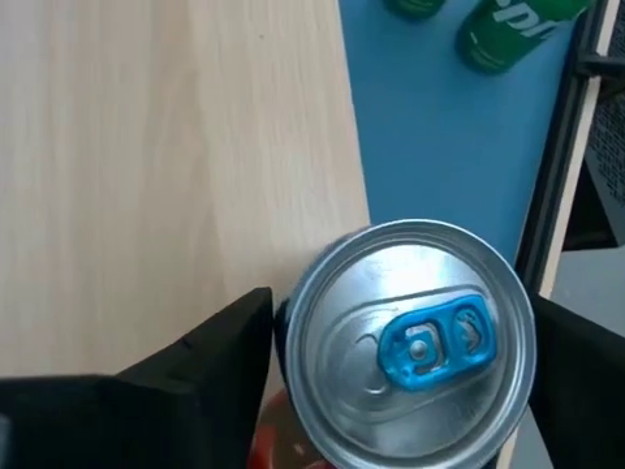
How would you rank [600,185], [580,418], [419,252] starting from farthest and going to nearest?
[600,185], [419,252], [580,418]

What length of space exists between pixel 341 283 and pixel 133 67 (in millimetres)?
173

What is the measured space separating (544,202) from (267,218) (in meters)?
0.286

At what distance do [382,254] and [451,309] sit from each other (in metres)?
0.019

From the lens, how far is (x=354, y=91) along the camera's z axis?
36.4 cm

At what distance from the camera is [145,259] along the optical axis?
20.1cm

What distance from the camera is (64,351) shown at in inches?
7.64

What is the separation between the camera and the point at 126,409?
1.89 inches

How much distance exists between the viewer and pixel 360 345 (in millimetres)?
89

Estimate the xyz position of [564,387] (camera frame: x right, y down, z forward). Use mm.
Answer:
(48, 29, 76)

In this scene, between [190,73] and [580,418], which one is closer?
[580,418]

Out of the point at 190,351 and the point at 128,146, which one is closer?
the point at 190,351

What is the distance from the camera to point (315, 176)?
21.4 centimetres

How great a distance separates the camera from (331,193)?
0.704 ft

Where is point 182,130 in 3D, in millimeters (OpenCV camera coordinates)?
(-61, -50, 208)

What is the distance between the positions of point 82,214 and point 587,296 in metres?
1.468

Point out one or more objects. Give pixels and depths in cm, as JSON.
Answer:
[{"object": "silver-and-blue can", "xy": [409, 345], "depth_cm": 8.6}]

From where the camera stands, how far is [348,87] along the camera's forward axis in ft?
0.723
